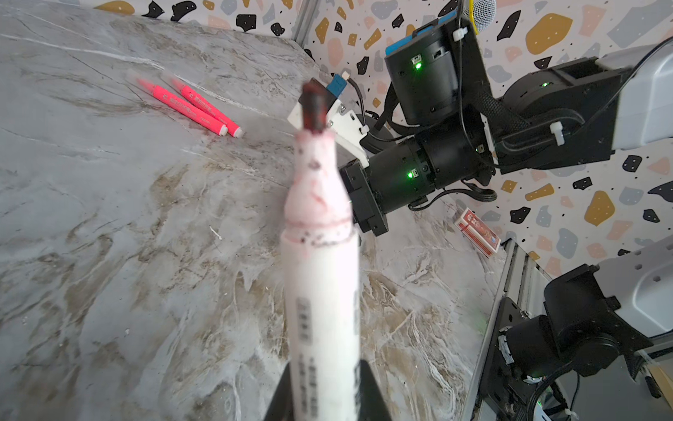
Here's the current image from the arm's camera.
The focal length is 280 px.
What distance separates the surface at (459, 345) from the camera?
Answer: The camera is 14.3in from the surface at (459, 345).
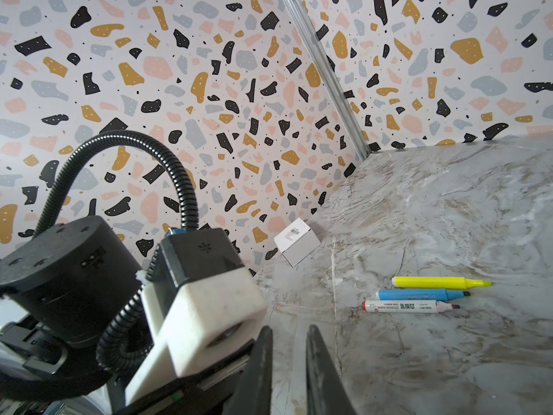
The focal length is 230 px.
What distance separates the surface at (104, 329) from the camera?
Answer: The camera is 6.0in from the surface at (104, 329).
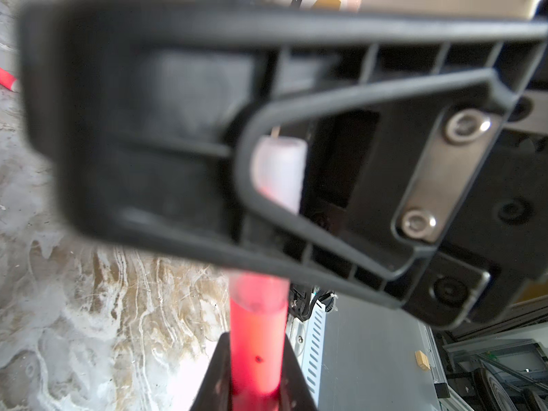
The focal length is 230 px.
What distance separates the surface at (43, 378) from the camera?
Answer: The camera is 6.6in from the surface at (43, 378).
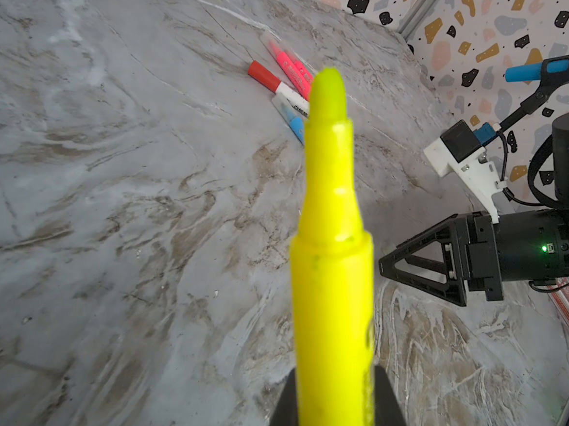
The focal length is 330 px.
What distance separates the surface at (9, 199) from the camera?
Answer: The camera is 9.3in from the surface at (9, 199).
